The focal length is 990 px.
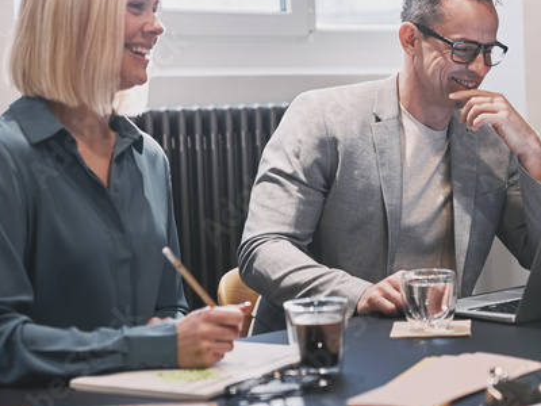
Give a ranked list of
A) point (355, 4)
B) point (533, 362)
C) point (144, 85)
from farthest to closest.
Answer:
point (355, 4)
point (144, 85)
point (533, 362)

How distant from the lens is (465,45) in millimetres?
2453

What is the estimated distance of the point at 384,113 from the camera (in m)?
2.52

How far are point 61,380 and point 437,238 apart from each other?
1209 mm

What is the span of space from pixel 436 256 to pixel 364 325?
67 centimetres

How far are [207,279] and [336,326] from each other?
207 cm

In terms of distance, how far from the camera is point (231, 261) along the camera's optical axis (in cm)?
355

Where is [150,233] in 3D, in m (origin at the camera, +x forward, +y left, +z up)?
(1.99, 0.23, -0.06)

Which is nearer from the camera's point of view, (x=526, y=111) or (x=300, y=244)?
(x=300, y=244)

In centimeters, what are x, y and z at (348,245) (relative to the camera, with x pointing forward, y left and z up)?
(248, -20, -11)

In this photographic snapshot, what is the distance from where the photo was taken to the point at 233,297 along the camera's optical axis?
2.55m

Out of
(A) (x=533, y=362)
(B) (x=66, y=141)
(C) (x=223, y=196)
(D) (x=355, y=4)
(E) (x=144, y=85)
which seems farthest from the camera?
(D) (x=355, y=4)

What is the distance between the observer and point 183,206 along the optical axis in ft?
11.5

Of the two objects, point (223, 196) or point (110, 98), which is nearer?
point (110, 98)

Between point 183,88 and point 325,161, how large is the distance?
135cm

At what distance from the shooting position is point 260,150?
11.6ft

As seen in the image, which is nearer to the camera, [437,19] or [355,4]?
[437,19]

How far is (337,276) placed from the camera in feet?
6.91

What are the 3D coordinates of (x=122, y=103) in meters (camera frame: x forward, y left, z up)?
(2.17, 0.31, 0.21)

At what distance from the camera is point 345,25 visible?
4214mm

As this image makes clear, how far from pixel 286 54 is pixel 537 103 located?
1068mm

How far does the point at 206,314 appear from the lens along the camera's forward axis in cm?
153

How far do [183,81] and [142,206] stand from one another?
1.76 metres
